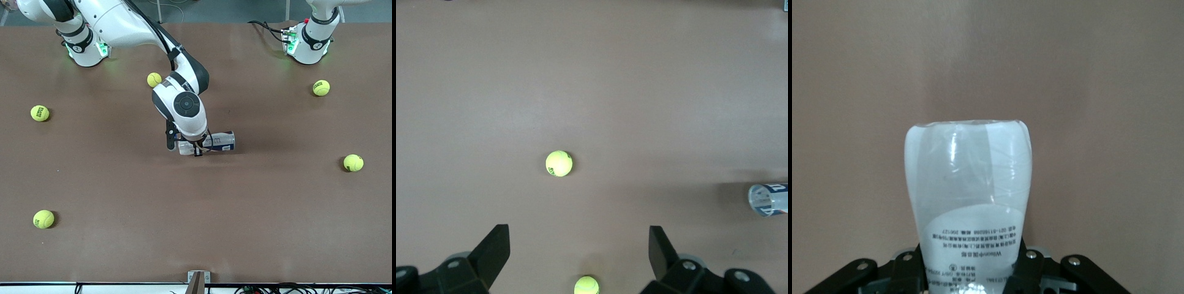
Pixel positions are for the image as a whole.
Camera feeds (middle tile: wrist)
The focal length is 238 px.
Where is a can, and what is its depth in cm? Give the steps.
Location: (768, 199)
Opposite edges: (767, 184), (769, 216)
Size in pixels = sqrt((769 - 767)^2 + (216 - 184)^2) = 32 px
Actual size ≈ 8.0 cm
Depth = focal length * actual size / size in pixels = 238 * 8.0 / 32 = 59.5 cm
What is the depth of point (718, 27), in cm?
61.6
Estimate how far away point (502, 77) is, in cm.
63.7
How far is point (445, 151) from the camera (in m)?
0.656
